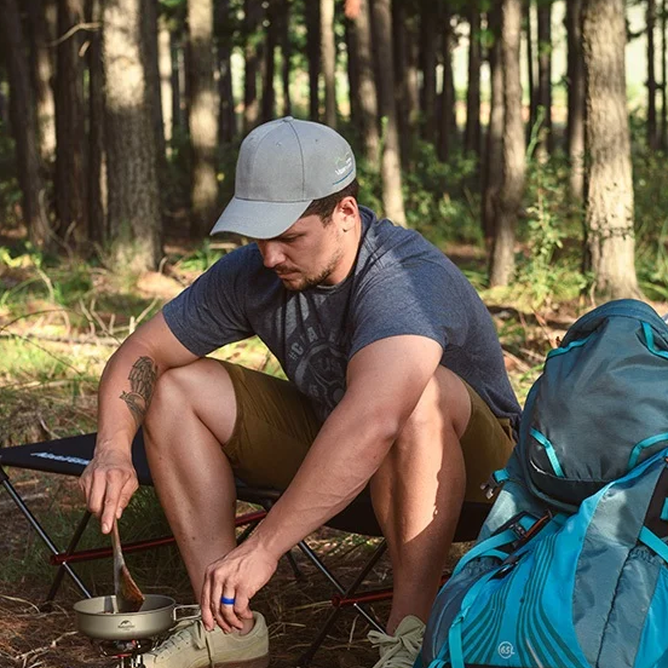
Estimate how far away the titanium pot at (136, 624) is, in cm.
277.1
